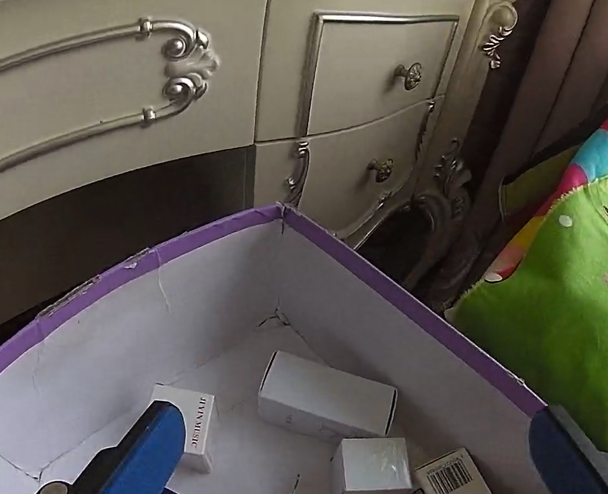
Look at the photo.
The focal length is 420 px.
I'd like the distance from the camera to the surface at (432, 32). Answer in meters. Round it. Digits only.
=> 0.36
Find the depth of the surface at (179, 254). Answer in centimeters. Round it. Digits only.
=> 23
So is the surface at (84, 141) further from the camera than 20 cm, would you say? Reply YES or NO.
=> YES
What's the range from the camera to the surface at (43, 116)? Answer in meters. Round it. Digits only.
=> 0.22
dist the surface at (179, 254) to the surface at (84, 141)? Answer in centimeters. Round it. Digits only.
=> 11
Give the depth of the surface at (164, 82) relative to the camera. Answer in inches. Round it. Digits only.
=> 10
